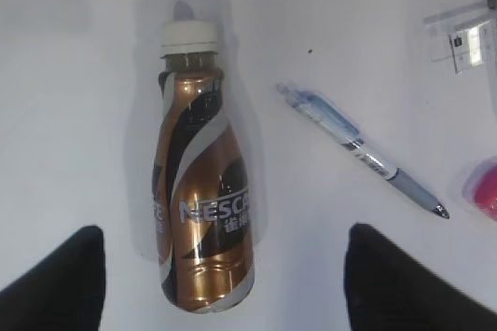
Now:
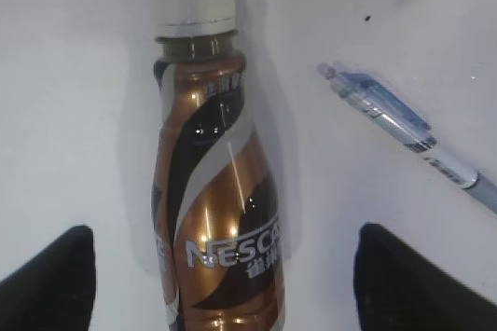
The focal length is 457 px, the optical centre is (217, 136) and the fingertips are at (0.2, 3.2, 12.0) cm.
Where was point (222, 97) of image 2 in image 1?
[207, 95]
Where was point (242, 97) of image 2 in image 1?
[221, 99]
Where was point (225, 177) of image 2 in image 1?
[208, 153]
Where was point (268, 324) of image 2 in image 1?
[239, 277]
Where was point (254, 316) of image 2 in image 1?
[228, 266]
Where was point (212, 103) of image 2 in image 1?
[200, 99]
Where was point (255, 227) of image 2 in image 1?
[230, 191]
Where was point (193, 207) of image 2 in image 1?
[185, 175]
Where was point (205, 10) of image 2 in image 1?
[196, 35]
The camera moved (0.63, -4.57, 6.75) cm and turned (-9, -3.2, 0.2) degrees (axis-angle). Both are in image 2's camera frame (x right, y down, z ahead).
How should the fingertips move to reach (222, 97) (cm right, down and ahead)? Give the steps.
In image 1: (207, 95)
Lens distortion: small
Corrected for the turn = (207, 95) rotated by (9, 3.2, -0.2) degrees = (232, 21)
Parallax in y = 21 - 97 = -76 px
Pixels from centre = 21 - 136 = -115 px
Depth = (focal length · move down - pixels from centre · move ahead) / parallax = (457 · (-4.57) - (-115) · 6.75) / (-76) = (-2088.49 - (-776.25)) / (-76) = -1312.24 / (-76) = 17.3 cm
Right of the camera = (x - centre x) · depth / focal length = (222 - 217) · 17.3 / 457 = 0.2 cm
Down from the camera = (y - centre y) · depth / focal length = (97 - 136) · 17.3 / 457 = -1.5 cm
From the fingertips = (right, down, depth) - fingertips = (0.2, -1.5, 17.3) - (0.2, 3.2, 12.0) = (0.0, -4.7, 5.3) cm
Between the fingers? no
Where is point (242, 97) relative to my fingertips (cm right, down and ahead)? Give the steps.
In image 1: (221, 99)
Lens distortion: small
Corrected for the turn = (221, 99) rotated by (9, 3.2, -0.2) degrees = (247, 25)
Parallax in y = 25 - 97 = -72 px
Pixels from centre = 25 - 136 = -111 px
Depth = (focal length · move down - pixels from centre · move ahead) / parallax = (457 · (-4.57) - (-111) · 6.75) / (-72) = (-2088.49 - (-749.25)) / (-72) = -1339.24 / (-72) = 18.6 cm
Right of the camera = (x - centre x) · depth / focal length = (242 - 217) · 18.6 / 457 = 1.0 cm
Down from the camera = (y - centre y) · depth / focal length = (97 - 136) · 18.6 / 457 = -1.6 cm
From the fingertips = (right, down, depth) - fingertips = (1.0, -1.6, 18.6) - (0.2, 3.2, 12.0) = (0.8, -4.8, 6.6) cm
Between the fingers? no
